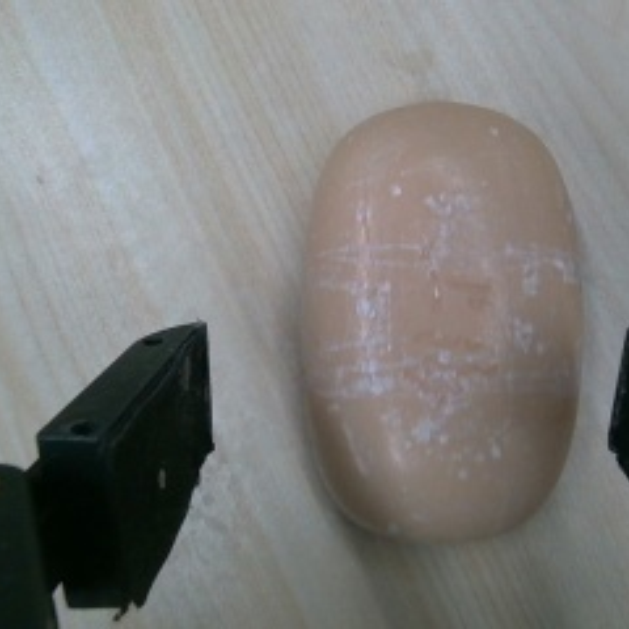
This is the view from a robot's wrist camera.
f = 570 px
A ruler laid along the tan oval soap bar would read about 3.6 inches.
The physical width of the tan oval soap bar comes out to 2.2 inches.
